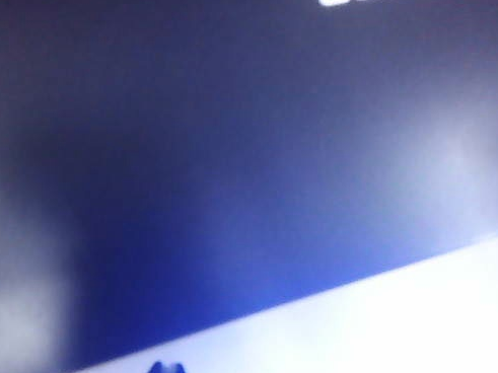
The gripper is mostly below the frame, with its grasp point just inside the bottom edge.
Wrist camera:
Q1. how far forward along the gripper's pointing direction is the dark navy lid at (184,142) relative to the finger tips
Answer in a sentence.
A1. Depth-wise, along the approach, the dark navy lid at (184,142) lies in front of the fingers by 2.6 centimetres.

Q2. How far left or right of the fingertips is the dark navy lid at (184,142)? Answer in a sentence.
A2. The side offset from the fingertips to the dark navy lid at (184,142) works out to 0.3 centimetres to the right.

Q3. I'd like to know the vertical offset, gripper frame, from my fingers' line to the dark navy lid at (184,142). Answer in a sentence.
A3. From the hand camera's perspective, the dark navy lid at (184,142) is offset from the gripper centerline by 3.9 centimetres up.

